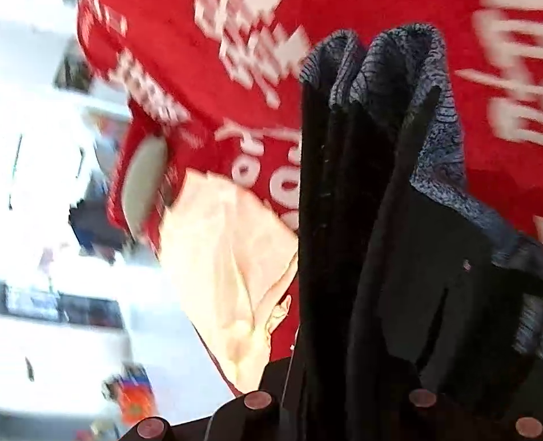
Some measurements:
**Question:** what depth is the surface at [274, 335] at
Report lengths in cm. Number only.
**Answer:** 51.4

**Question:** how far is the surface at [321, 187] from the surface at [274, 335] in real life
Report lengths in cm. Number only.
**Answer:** 44.0

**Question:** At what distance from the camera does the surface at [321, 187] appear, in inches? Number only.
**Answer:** 4.5

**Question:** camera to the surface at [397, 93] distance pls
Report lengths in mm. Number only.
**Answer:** 118

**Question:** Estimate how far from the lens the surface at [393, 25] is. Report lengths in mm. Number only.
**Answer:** 219

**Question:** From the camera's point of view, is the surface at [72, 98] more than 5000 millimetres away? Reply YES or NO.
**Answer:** NO

